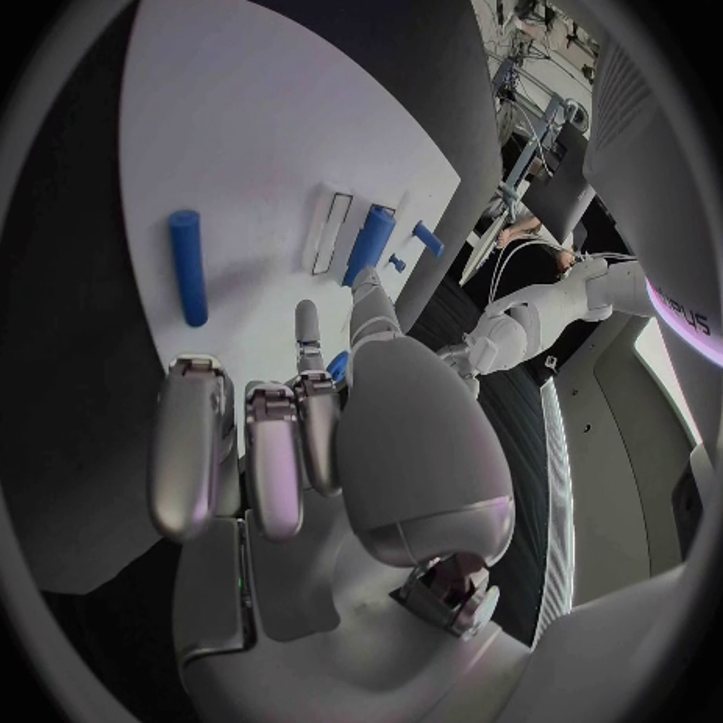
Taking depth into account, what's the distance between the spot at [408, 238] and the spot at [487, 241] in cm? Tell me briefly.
roughly 149.3 cm

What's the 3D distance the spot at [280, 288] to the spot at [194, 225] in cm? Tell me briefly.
It comes to 9.0 cm.

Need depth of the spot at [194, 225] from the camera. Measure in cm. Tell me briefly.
The depth is 6.4 cm.

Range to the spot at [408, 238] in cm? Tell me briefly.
Its depth is about 26.1 cm.

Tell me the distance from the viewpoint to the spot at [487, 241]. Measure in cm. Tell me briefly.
That's 131.3 cm.

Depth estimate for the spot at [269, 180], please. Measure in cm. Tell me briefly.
Maybe 9.1 cm.

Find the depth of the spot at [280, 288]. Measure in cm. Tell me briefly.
Somewhere near 15.3 cm.

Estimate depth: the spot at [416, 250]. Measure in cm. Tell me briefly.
Somewhere near 32.2 cm.

